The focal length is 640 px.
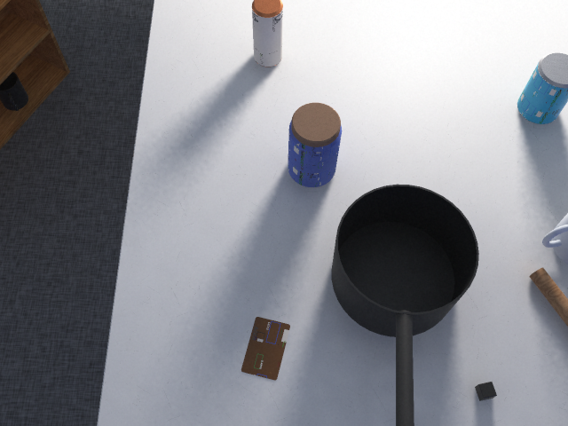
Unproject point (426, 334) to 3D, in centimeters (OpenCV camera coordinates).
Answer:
(21.3, 18.1, 95.6)

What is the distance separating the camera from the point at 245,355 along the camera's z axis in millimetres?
937

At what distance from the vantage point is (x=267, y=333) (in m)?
0.953

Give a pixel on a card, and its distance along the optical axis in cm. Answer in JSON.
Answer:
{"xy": [265, 348], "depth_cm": 94.2}

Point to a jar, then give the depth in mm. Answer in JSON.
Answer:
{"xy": [313, 144], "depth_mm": 954}

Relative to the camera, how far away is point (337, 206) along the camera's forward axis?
1.054 meters

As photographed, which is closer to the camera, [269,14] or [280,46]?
[269,14]

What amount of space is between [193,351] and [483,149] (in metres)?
0.597

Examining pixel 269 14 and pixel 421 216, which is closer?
pixel 421 216

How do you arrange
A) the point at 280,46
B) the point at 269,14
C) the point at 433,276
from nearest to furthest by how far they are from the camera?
the point at 433,276, the point at 269,14, the point at 280,46

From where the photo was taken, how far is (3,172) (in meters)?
1.937

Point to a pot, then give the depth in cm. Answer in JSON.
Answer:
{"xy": [402, 270], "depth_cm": 99.9}

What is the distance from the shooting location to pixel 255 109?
1.142 m

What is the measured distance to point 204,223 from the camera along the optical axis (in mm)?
1037

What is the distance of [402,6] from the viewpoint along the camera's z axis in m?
1.261

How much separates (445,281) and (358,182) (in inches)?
8.60

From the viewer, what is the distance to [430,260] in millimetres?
1007

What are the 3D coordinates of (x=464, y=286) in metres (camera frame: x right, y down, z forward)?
(0.256, 0.104, 0.908)

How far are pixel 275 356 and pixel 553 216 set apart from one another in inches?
20.13

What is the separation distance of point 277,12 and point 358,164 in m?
0.290
